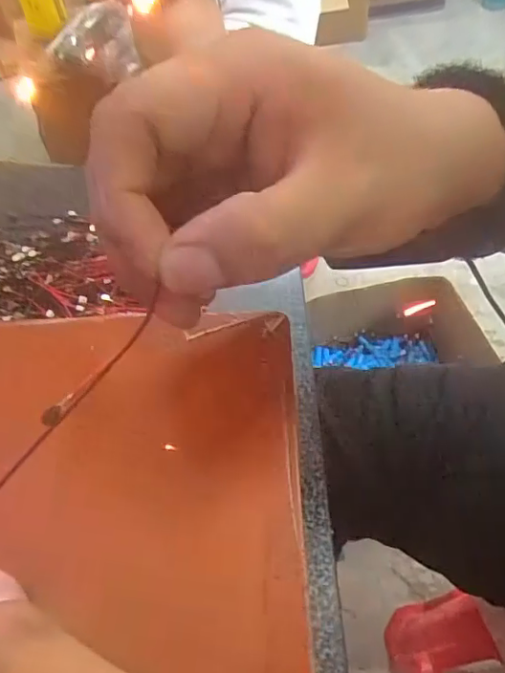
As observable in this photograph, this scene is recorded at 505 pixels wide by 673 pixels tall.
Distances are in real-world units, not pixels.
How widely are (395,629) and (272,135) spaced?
0.927m

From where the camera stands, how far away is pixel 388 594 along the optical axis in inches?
36.36

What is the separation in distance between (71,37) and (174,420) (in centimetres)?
133.7

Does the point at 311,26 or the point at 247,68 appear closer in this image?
the point at 247,68

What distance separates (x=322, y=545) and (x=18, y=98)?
6.997 ft

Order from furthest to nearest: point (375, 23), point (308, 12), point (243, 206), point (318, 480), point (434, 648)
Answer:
point (375, 23) → point (308, 12) → point (434, 648) → point (318, 480) → point (243, 206)

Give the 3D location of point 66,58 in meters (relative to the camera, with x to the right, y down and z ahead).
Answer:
(-0.415, -0.621, 1.221)

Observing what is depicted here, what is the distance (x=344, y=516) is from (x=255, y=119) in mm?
466

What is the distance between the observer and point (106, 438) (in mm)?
211

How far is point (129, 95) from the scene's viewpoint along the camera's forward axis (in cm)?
13.3

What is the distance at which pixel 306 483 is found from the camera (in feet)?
1.027

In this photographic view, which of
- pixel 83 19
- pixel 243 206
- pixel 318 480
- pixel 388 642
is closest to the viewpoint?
pixel 243 206

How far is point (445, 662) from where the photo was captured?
67.0 cm

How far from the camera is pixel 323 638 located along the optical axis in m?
0.265

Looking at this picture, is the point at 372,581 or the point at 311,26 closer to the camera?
the point at 372,581

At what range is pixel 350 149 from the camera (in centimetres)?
14.8

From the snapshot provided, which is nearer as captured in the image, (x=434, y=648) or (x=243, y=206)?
(x=243, y=206)

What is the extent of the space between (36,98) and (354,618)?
4.310ft

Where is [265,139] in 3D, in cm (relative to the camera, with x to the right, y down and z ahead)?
(0.4, -5.4, 14.9)

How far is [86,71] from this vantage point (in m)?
1.229

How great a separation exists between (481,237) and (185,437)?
0.144 m

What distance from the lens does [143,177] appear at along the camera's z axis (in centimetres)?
14.0

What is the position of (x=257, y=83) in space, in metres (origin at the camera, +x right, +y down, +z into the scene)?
(0.001, -0.066, 0.143)
